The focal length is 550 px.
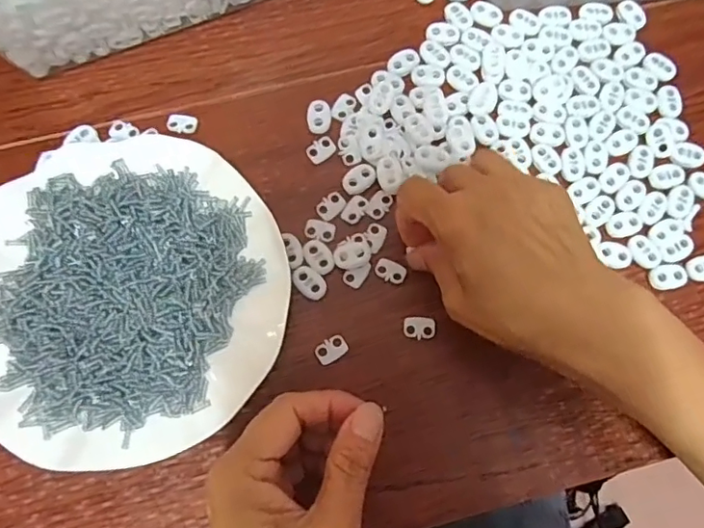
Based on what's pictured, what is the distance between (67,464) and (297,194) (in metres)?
0.198

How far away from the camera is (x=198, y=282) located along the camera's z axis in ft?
1.064

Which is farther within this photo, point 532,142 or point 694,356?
point 532,142

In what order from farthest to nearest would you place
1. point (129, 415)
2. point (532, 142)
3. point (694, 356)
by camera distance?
point (532, 142) > point (129, 415) > point (694, 356)

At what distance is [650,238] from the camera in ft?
1.117

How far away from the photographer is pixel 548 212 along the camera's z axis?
0.266 m

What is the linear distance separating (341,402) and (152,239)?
0.153 metres

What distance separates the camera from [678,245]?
0.338 m

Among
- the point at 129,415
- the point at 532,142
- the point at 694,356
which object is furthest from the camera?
the point at 532,142

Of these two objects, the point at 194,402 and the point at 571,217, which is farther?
the point at 194,402

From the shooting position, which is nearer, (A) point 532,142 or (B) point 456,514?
(B) point 456,514

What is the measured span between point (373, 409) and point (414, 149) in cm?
17.3

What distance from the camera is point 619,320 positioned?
0.242 meters

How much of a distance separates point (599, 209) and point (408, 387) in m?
0.164

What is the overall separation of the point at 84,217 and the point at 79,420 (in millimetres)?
116

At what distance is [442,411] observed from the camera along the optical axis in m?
0.324

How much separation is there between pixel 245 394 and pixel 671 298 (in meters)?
0.264

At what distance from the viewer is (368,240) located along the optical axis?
1.125 ft

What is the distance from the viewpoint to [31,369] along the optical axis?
1.016 feet

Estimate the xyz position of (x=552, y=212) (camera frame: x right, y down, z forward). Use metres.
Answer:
(0.097, -0.025, 0.267)

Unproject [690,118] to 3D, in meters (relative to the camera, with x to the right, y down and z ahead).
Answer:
(0.225, -0.096, 0.366)

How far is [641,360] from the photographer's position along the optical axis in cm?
23.8

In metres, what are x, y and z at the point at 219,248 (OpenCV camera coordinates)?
(-0.078, -0.009, 0.329)
